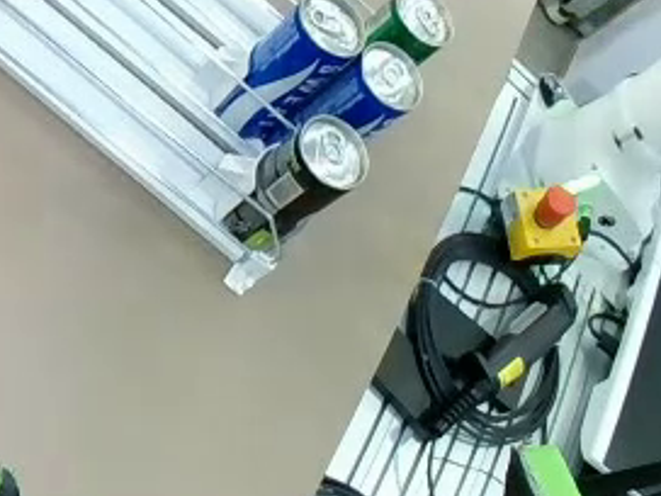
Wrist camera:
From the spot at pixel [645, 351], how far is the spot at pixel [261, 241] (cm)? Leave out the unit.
59.6

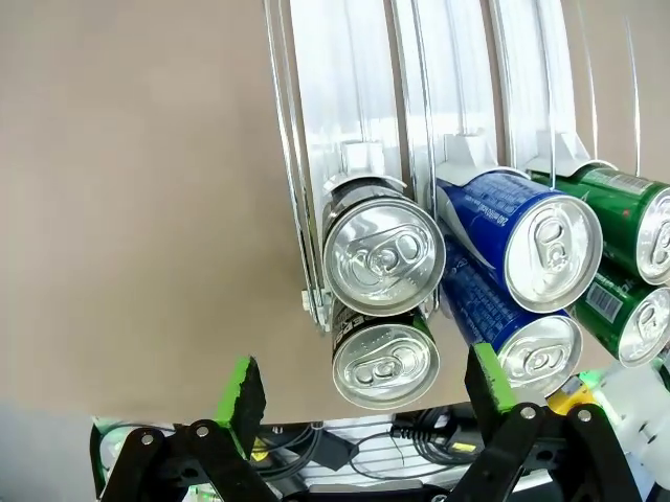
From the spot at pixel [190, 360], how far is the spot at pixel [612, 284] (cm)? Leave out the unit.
33.0

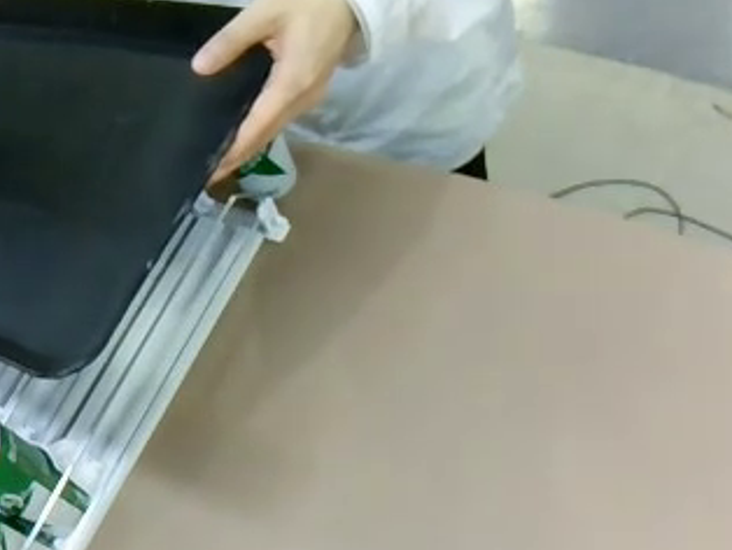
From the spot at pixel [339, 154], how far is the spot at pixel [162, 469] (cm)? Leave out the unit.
31.4

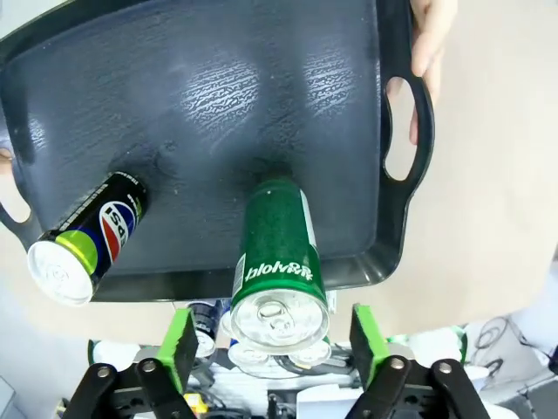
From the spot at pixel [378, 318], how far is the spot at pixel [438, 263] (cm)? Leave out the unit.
14.2

